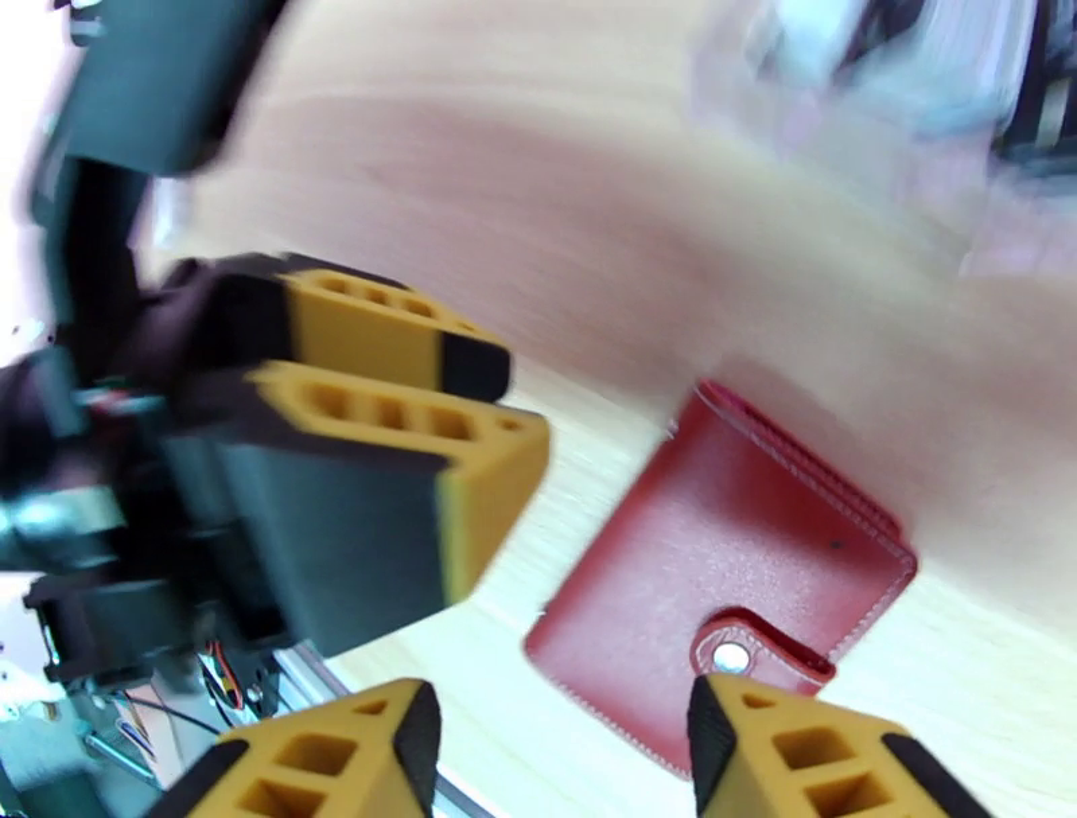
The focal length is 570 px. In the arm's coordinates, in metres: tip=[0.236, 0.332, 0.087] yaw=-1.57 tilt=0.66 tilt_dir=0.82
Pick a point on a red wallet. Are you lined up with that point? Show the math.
Red wallet: at (742, 560)
Spot straight below the gripper: (689, 589)
Offset right in the image ≈ 0.015 m
Offset up in the image ≈ 0.010 m
Image right, in the arm's axes = (cos(yaw), sin(yaw)) = (cos(-1.57), sin(-1.57)) = (0.001, -1.000)
Image up, in the arm's axes = (-sin(yaw), cos(yaw)) = (1.000, 0.001)
Move = offset right · image right + offset up · image up = 0.015 · (0.001, -1.000) + 0.010 · (1.000, 0.001) = (0.010, -0.015) m
Goal = tip + move = (0.236, 0.332) + (0.010, -0.015) = (0.246, 0.317) m
Length of the move = √(0.010² + (-0.015)²) = 0.018 m
Lined up (within 0.02 m)? 0.018 < 0.02, so yes
